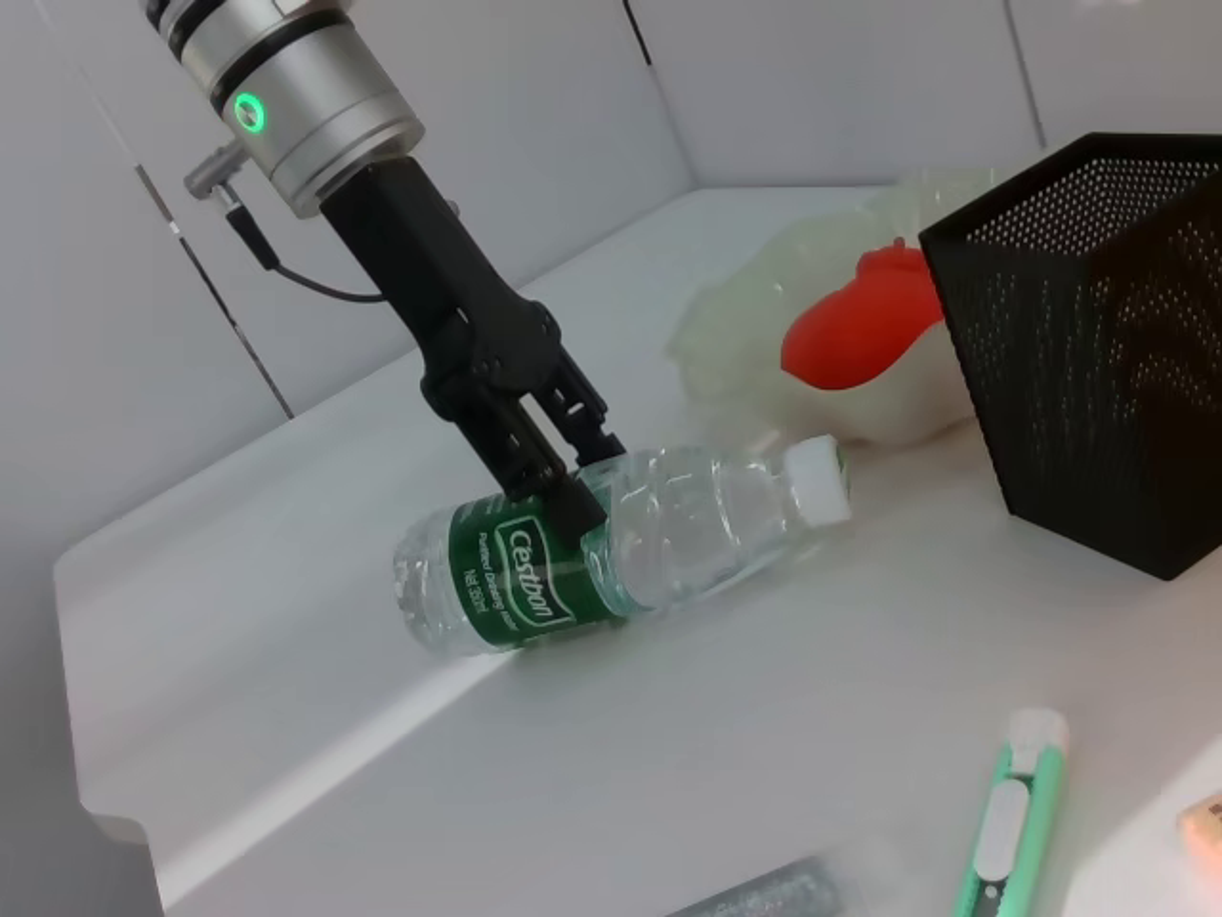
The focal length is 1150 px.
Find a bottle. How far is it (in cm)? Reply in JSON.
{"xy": [697, 516], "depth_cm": 40.8}
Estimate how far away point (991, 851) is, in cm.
27.8
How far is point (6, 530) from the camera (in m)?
0.841
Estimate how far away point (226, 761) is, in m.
0.486
